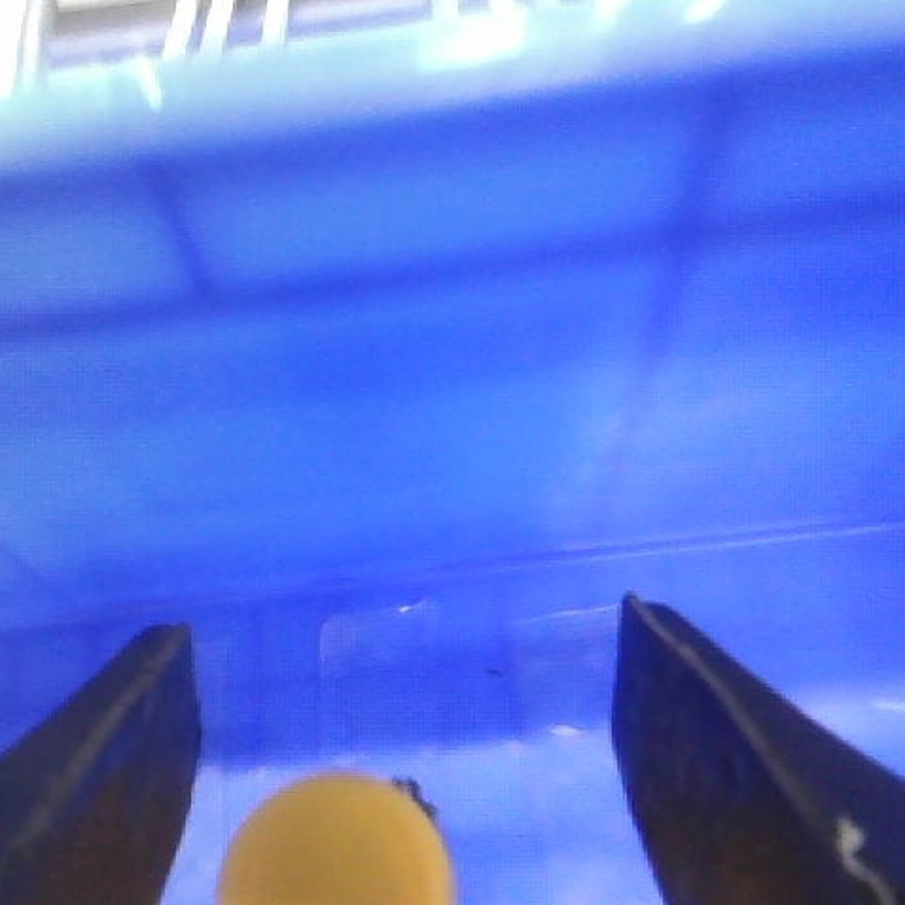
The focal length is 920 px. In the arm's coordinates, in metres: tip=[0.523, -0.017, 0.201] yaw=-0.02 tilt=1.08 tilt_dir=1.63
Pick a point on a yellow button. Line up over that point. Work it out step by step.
Yellow button: at (339, 837)
Where the gripper would land: (461, 849)
Error right in the picture ~ -0.021 m
Error up in the picture ~ 0.002 m
Picture right, in the arm's axes = (cos(yaw), sin(yaw)) = (cos(-0.02), sin(-0.02)) = (1.000, -0.020)
Picture up, in the arm's axes = (-sin(yaw), cos(yaw)) = (0.020, 1.000)
Move = error right * picture right + error up * picture up = -0.021 * (1.000, -0.020) + 0.002 * (0.020, 1.000) = (-0.021, 0.002) m
Target = tip + move = (0.523, -0.017) + (-0.021, 0.002) = (0.502, -0.015) m
Distance to move = sqrt((-0.021)**2 + 0.002**2) = 0.021 m
Lined up already (within 0.02 m)? 0.021 >= 0.02, so no
